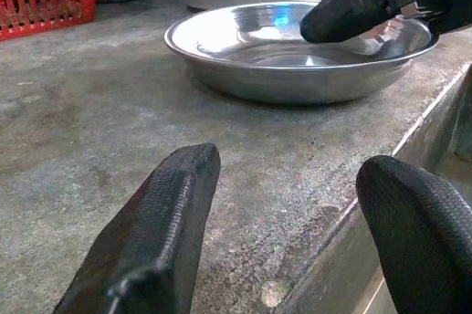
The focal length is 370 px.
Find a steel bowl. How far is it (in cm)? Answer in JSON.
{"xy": [247, 51], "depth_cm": 28.3}
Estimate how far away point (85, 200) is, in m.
0.136
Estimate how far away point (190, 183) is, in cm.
8.2
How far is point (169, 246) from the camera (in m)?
0.061
